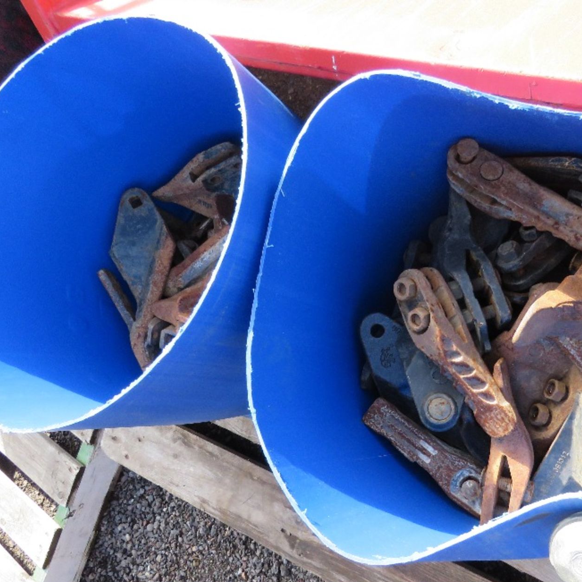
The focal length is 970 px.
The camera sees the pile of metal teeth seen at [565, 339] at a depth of 111.5 cm.
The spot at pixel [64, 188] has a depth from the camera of 131.1 cm.
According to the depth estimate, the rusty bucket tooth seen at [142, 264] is 136.9 cm from the camera.
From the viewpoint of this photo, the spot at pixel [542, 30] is 112.7 cm away.
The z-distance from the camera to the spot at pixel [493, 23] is 116.3 cm.
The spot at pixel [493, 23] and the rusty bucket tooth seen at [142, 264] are 58.5 cm apart.
